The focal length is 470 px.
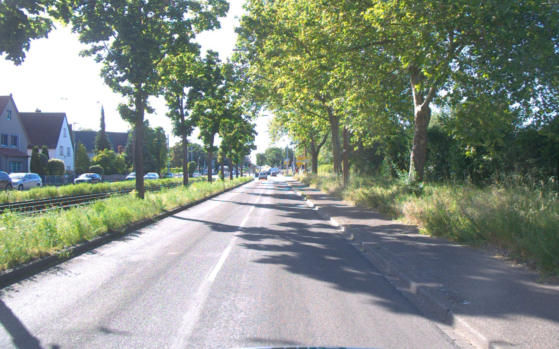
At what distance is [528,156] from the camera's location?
1896 cm

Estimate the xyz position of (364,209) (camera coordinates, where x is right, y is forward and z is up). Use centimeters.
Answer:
(288, 1683, -128)

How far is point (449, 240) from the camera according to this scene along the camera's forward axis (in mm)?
9406

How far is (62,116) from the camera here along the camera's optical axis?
69.2m

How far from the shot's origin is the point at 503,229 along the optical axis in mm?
7987

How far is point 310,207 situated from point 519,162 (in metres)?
8.85

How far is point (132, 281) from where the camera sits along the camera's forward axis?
6475 mm

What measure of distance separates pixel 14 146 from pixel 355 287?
58.8 meters

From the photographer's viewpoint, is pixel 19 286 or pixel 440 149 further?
pixel 440 149

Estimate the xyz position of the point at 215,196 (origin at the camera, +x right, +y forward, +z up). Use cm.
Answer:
(-417, 2879, -144)

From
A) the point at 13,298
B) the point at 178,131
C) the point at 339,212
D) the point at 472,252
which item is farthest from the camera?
the point at 178,131

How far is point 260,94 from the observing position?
3469 centimetres

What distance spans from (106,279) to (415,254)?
502 cm

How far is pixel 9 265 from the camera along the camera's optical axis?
6.66 m

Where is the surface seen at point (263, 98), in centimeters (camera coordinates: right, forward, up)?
(-171, 3933, 584)

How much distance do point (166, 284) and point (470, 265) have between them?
444cm

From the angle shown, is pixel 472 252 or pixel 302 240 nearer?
pixel 472 252

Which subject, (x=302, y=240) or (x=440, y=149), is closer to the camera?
(x=302, y=240)

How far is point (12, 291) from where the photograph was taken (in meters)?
6.03

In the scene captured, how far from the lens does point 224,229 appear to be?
12402 millimetres

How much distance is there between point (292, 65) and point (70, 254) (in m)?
12.2

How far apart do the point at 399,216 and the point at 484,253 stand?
5449 millimetres

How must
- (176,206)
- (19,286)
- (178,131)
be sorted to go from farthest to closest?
(178,131) → (176,206) → (19,286)
